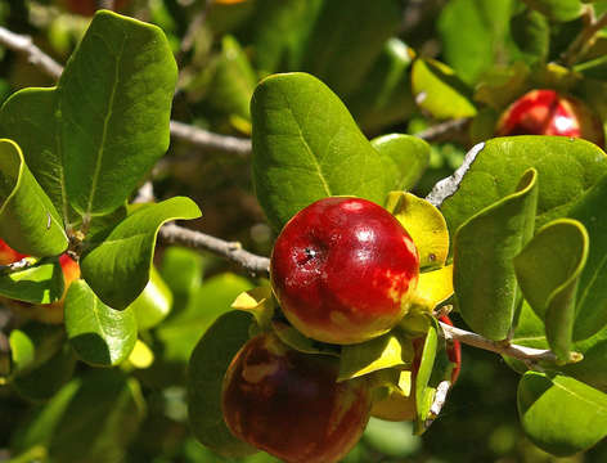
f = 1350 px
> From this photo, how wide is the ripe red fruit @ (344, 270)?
0.8 in
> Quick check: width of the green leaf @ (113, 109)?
0.6 in
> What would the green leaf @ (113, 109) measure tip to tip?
1.1 in
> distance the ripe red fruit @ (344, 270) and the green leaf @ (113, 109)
1.7 in
